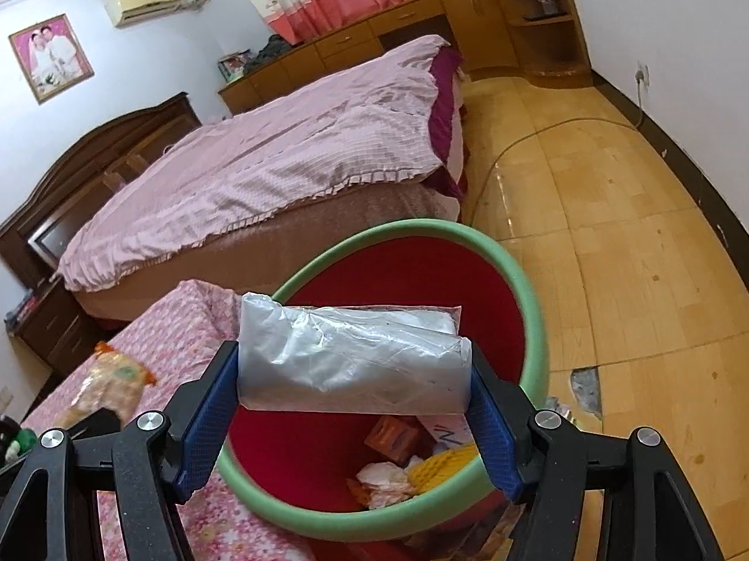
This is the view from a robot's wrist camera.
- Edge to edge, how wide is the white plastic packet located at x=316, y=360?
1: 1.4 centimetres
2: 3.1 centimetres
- 2: 3.1 centimetres
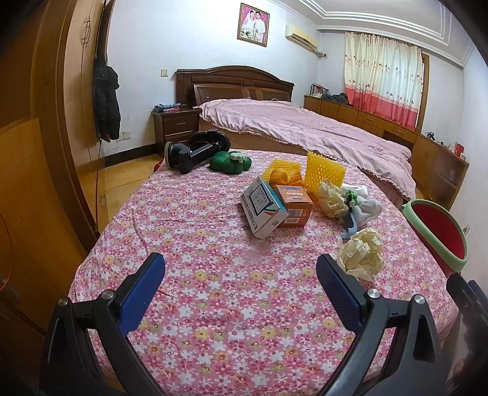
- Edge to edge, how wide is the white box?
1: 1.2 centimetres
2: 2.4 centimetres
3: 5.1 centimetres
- 3: 5.1 centimetres
